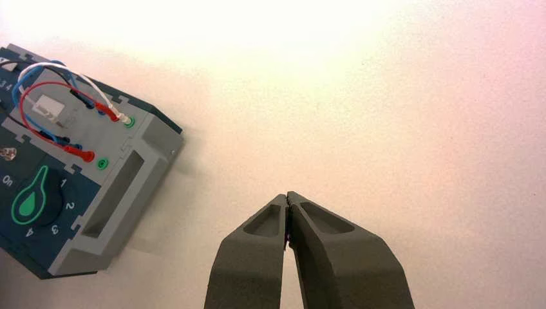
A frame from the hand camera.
Question: The point at column 44, row 173 is how far from the camera? Measure in metres. Return JSON.
Answer: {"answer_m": 0.302}

Question: For the log: distance between the bare white table at pixel column 419, row 129 and the point at column 433, row 104? Measure in metres. Return JSON.
Answer: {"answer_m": 0.040}

Question: Checking: how far is the bare white table at pixel column 419, row 129 from my camera right now? Measure in metres. Return JSON.
Answer: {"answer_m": 0.344}

Question: Need the camera-distance difference: the point at column 226, row 45 minus the point at column 433, row 104. Measure in metres. Return JSON.
Answer: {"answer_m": 0.098}

Question: Work out how far the point at column 105, row 121 is from the camera's viewpoint. Measure in metres. Return JSON.
Answer: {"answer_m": 0.331}

Question: Give me the range from the camera to the point at column 58, row 58. Measure in metres. Return JSON.
Answer: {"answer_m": 0.519}

Question: Tell me the depth offset from the point at column 378, row 70 to the point at column 207, row 33. Measure in metres. Return JSON.
Answer: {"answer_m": 0.084}

Question: What is the direct line distance between the point at column 378, row 70 and the point at column 105, row 121? Measure in metres. Return JSON.
Answer: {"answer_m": 0.364}

